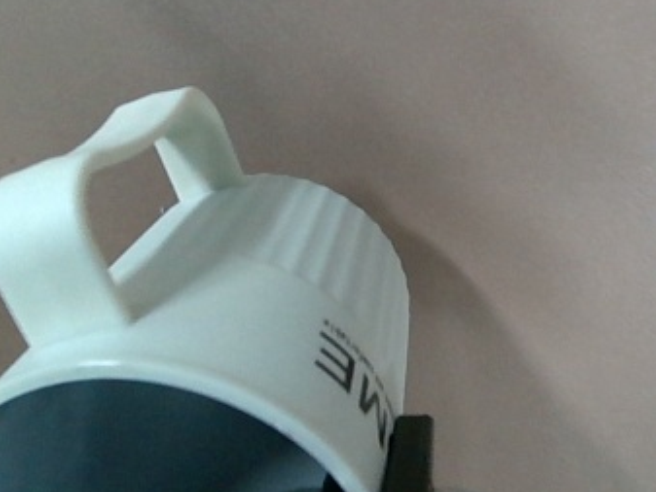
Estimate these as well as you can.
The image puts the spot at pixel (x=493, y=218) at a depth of 0.24 m.
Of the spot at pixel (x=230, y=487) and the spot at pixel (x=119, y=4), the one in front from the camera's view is the spot at pixel (x=230, y=487).
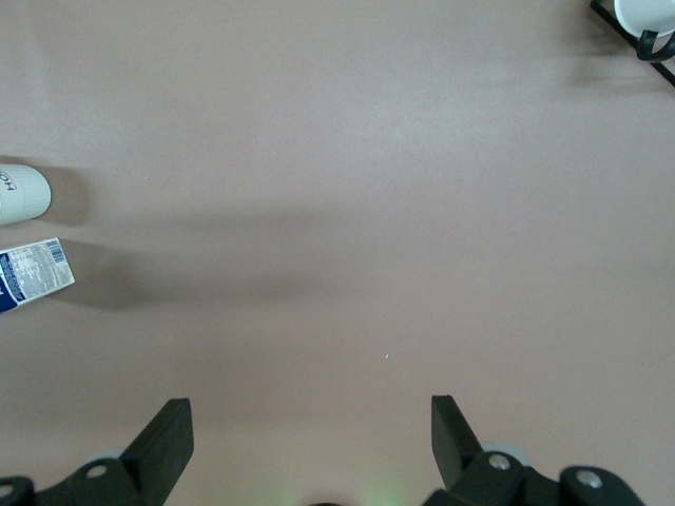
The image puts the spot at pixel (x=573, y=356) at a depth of 0.63 m.
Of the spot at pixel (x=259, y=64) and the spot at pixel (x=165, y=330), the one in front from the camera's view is the spot at pixel (x=259, y=64).
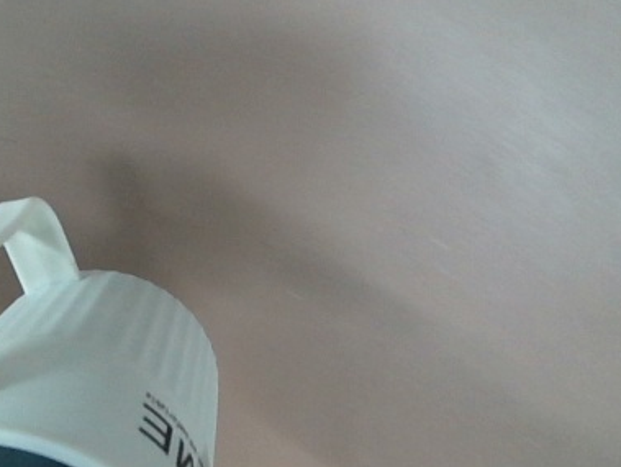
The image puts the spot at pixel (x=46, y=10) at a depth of 0.28 m.
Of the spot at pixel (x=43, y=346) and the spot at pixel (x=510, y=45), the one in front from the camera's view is the spot at pixel (x=43, y=346).
